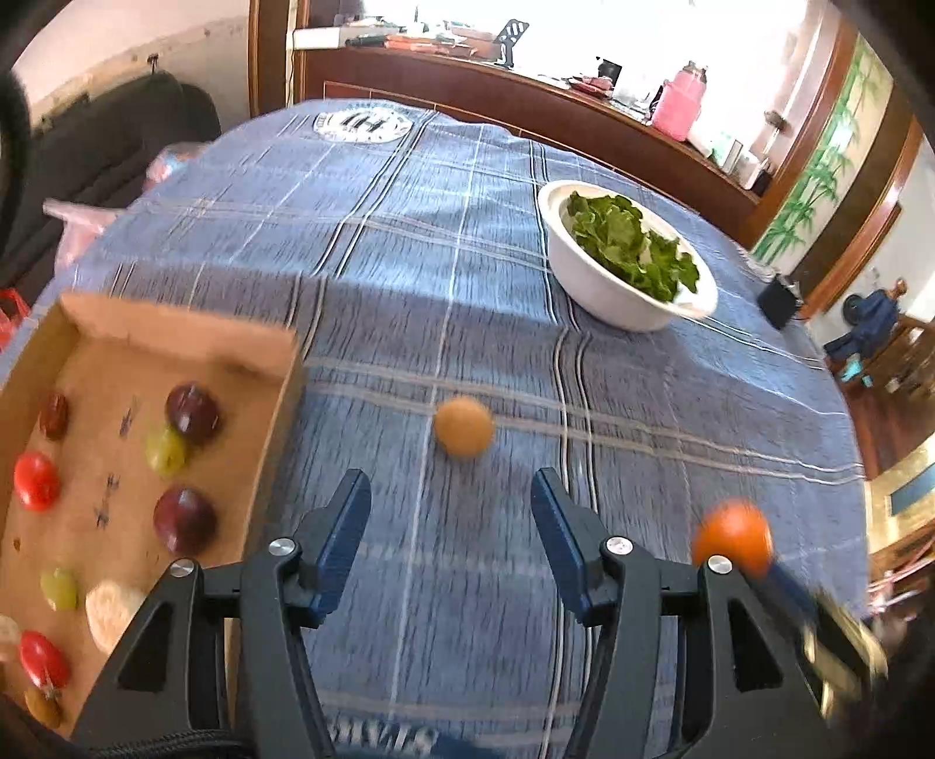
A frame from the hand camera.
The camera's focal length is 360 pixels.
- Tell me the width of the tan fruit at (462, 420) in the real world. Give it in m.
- 0.026m
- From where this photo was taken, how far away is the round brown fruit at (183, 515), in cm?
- 10.6cm
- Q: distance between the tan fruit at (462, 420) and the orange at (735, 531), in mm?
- 121mm
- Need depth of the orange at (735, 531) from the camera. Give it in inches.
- 3.4in
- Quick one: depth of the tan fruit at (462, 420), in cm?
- 15.7cm
